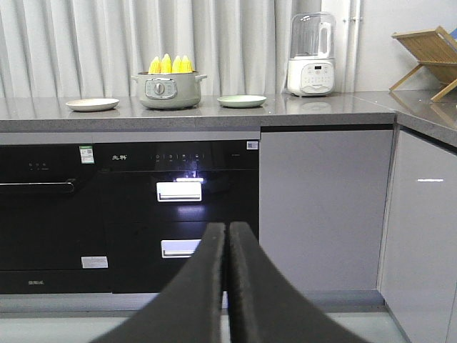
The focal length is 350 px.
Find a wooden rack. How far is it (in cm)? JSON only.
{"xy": [433, 46], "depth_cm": 141.4}
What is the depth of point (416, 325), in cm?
110.7
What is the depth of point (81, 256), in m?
1.384
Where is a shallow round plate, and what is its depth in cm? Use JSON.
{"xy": [235, 101], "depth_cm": 134.1}
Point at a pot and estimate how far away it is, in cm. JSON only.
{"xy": [173, 89], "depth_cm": 129.2}
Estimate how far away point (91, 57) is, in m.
1.770
